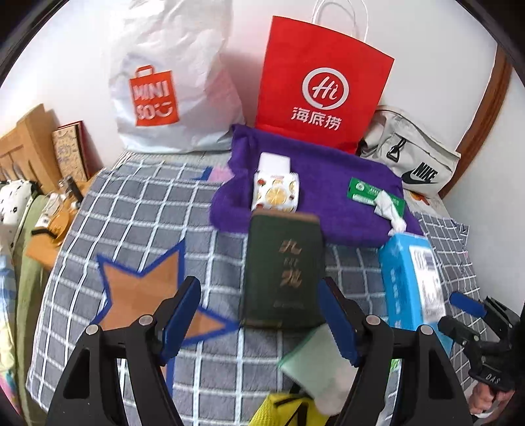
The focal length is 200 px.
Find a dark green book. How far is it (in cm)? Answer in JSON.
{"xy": [283, 268], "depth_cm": 18.0}
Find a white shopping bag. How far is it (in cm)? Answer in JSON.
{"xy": [170, 82], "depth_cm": 20.3}
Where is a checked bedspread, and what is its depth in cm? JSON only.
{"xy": [138, 203], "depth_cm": 26.6}
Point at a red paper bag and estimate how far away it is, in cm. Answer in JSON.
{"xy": [323, 82], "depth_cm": 26.9}
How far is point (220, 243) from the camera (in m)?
0.250
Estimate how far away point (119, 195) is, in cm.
26.2
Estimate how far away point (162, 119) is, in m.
0.253
